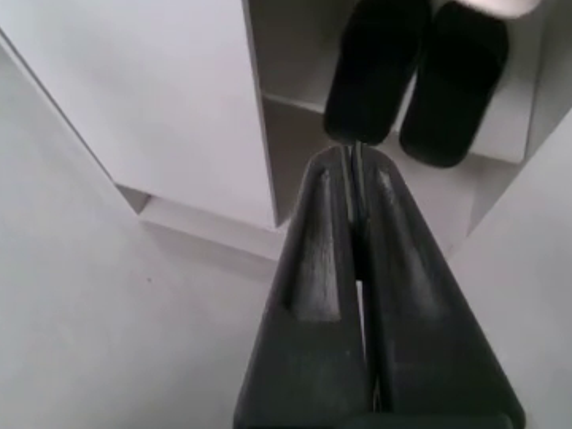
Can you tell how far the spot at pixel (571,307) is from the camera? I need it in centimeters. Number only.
47.4

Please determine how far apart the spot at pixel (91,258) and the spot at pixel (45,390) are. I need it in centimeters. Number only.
24.7

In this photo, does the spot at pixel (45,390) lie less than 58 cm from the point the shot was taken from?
No.

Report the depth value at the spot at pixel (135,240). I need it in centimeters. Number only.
104.9

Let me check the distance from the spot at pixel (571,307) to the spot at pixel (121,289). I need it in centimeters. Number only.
79.0

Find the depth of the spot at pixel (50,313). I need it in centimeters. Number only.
100.2

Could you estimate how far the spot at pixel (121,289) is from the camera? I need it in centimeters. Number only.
101.0

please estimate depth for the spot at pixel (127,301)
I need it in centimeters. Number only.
99.8

